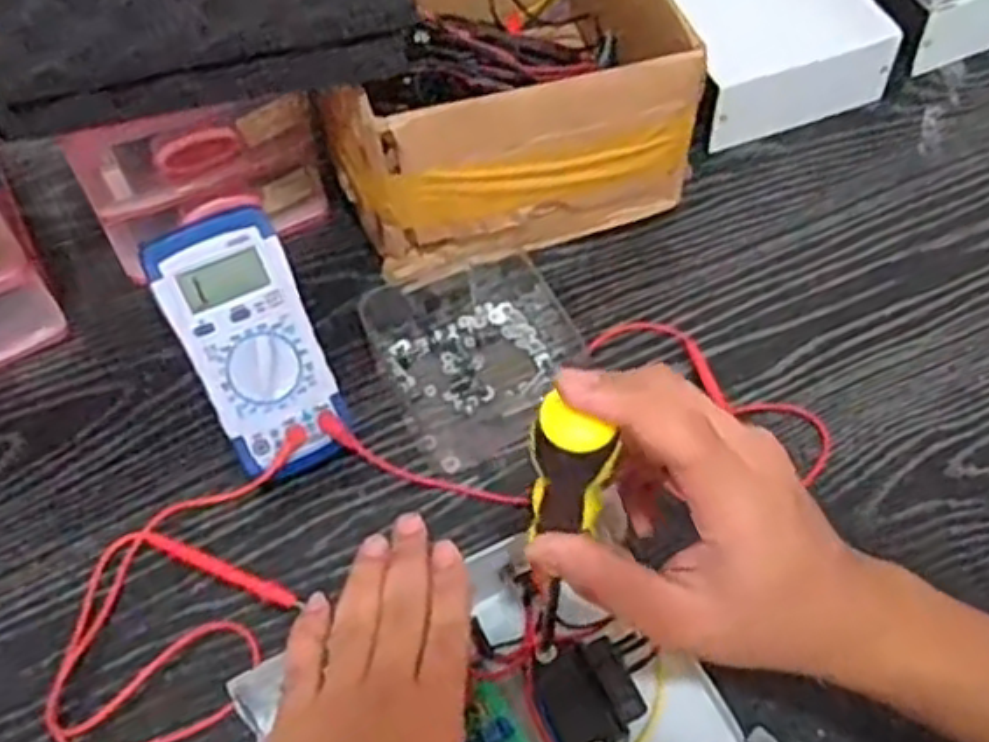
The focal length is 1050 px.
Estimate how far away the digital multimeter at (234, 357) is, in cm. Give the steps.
Edge pixels: (192, 221), (306, 471)
True span ≈ 14.6 cm
Span in pixels = √((306 - 192)² + (471 - 221)²) = 275 px
Distance from the camera = focal length × true span / span in pixels = 1050 × 14.6 / 275 = 55.7 cm
